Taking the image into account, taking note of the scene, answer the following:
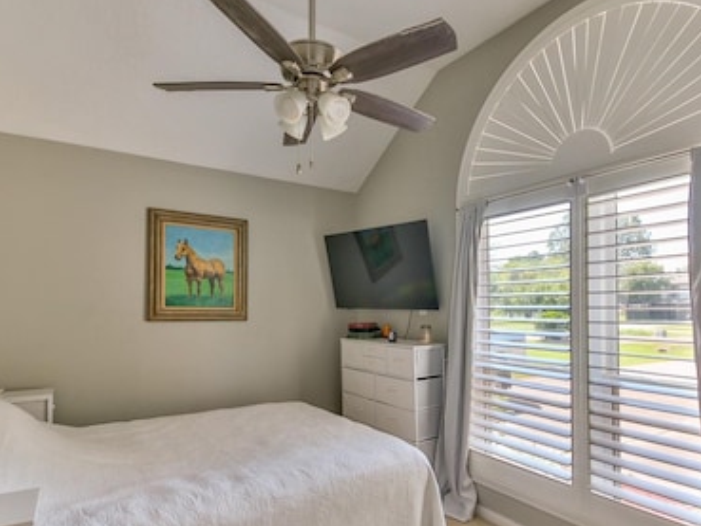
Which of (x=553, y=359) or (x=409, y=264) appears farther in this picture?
(x=409, y=264)

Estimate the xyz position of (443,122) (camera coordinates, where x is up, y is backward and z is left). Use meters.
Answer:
(0.99, -3.39, -0.69)

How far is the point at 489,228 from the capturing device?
116 inches

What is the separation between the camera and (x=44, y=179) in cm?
327

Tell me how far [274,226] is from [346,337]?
3.79 feet

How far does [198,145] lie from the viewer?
361cm

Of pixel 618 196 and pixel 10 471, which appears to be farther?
pixel 618 196

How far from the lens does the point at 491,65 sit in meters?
3.04

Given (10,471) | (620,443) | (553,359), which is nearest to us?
(10,471)

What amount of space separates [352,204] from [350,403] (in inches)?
73.7

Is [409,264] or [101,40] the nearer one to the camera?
[101,40]

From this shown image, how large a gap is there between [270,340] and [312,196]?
135 centimetres

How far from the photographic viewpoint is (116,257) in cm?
343

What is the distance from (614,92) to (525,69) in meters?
0.62

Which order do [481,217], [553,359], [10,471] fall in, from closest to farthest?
[10,471], [553,359], [481,217]

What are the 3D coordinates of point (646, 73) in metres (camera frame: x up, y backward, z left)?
(0.88, -2.17, -1.40)

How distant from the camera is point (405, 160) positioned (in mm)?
3792

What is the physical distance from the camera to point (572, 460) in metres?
2.27

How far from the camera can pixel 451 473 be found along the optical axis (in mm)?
2891

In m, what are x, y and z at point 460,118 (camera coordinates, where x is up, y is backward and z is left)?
(0.97, -3.24, -0.78)

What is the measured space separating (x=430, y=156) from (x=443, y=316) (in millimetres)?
1201

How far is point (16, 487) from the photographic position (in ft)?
5.37

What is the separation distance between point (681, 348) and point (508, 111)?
170cm
